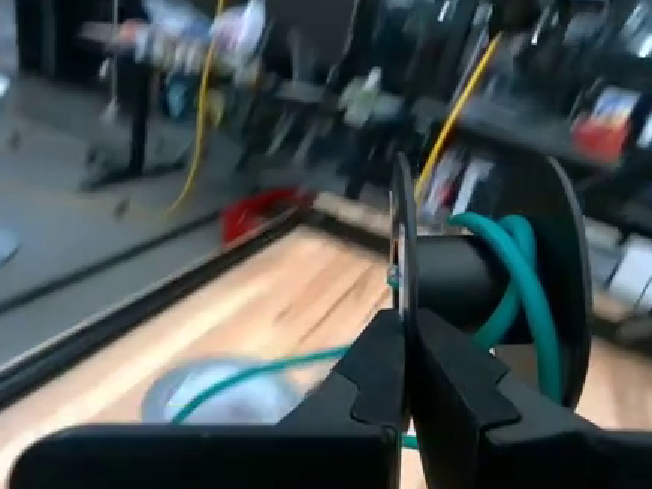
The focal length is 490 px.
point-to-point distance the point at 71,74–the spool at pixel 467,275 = 5.16 m.
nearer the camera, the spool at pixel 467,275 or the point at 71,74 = The spool at pixel 467,275.
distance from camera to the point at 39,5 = 4.23 m.
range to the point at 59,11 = 4.23 m.
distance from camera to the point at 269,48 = 3.63 m.
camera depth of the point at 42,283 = 1.88 m.
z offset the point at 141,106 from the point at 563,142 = 1.88 m.
